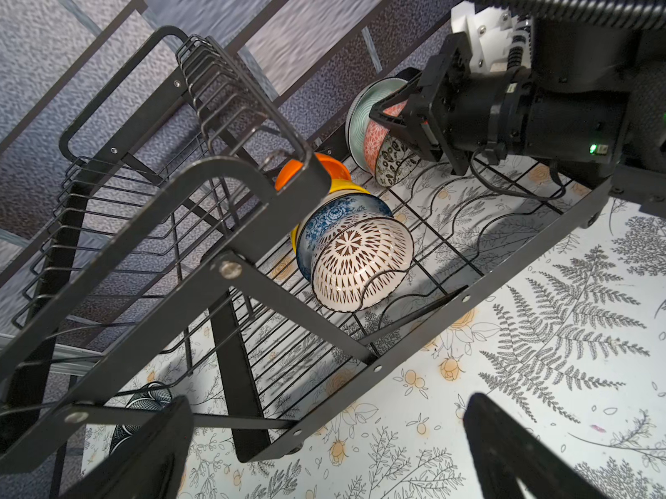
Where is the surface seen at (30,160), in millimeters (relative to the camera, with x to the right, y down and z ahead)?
(-390, -108, 351)

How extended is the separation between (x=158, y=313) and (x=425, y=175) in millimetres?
348

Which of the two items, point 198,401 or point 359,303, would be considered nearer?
point 359,303

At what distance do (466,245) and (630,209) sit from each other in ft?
0.450

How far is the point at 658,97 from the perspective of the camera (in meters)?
0.142

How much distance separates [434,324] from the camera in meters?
0.246

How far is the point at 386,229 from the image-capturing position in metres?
0.304

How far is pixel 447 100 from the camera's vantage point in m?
0.213

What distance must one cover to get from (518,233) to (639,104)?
0.528ft

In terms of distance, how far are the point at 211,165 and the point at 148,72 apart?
0.379m

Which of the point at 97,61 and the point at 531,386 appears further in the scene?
the point at 97,61

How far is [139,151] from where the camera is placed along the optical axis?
400 millimetres

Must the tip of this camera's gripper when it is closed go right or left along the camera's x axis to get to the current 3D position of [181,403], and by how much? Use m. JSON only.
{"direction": "left", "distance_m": 0.051}

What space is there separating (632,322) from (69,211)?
19.09 inches

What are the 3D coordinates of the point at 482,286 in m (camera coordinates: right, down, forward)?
(0.125, 0.029, 0.239)

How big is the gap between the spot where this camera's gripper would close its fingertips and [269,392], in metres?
0.293

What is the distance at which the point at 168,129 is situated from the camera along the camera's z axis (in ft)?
1.307

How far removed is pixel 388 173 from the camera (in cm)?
36.0

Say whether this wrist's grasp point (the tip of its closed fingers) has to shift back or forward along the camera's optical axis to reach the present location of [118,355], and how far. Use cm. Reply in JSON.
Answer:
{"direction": "forward", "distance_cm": 2.0}

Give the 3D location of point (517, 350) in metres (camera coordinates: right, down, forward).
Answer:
(0.165, 0.085, 0.257)

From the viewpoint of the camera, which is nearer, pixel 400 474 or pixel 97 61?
pixel 400 474

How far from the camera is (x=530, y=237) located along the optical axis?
0.289m

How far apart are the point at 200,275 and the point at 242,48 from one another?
0.384m

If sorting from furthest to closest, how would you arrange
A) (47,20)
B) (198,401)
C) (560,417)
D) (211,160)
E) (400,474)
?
(198,401) > (47,20) > (400,474) > (560,417) > (211,160)

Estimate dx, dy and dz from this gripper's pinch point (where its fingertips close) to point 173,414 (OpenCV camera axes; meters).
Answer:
(-0.049, 0.000, -0.006)

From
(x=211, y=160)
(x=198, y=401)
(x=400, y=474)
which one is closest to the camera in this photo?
(x=211, y=160)

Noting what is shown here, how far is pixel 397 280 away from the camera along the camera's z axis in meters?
0.319
